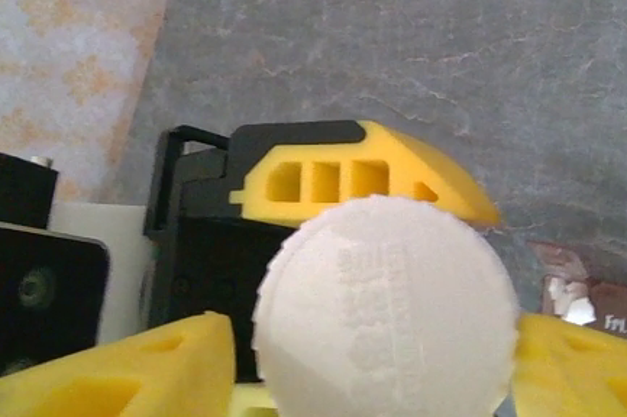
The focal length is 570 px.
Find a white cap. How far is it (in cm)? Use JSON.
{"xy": [385, 317], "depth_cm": 8.7}
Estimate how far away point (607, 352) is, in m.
0.08
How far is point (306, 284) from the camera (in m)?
0.09
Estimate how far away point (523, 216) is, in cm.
35.8
